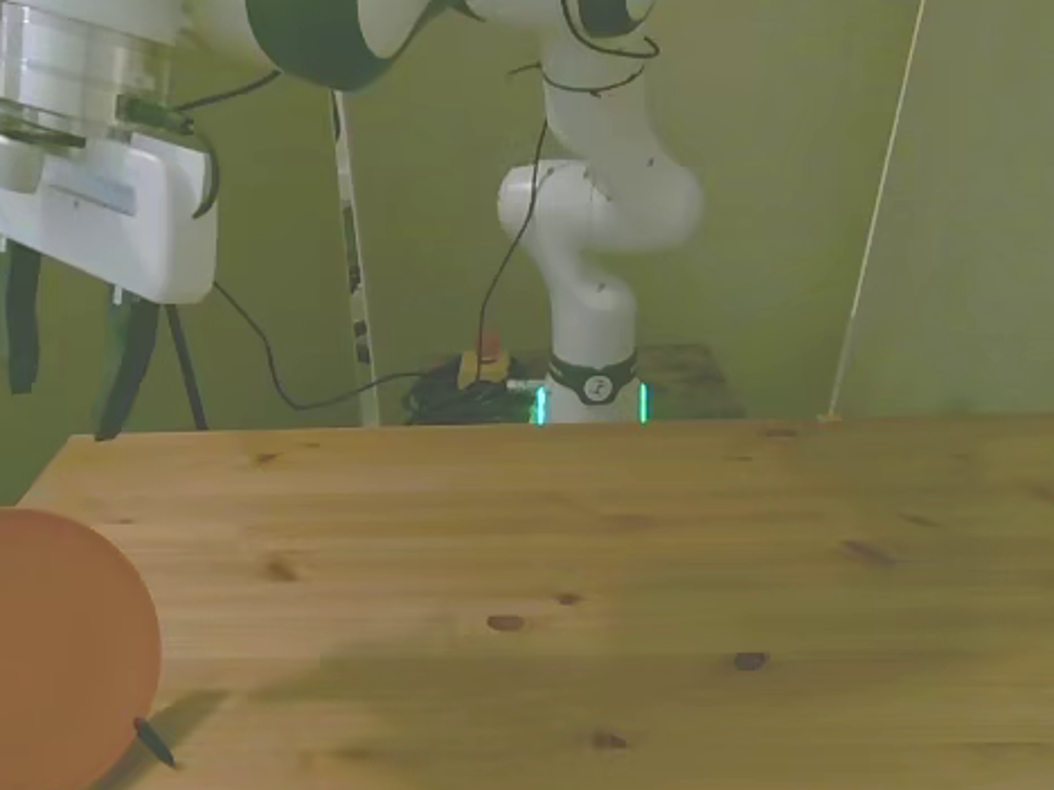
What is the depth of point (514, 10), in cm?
79.3
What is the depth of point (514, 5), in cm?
78.9
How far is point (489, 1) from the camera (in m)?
0.80
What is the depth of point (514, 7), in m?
0.79
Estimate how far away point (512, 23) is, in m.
0.82
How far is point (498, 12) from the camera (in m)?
0.81
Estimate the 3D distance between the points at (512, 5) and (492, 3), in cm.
2.2
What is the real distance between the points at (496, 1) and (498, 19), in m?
0.02
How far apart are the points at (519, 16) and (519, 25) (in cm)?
1.6
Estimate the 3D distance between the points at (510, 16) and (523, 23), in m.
0.01
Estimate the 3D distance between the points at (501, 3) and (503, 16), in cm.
1.7
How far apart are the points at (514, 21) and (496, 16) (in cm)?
1.9
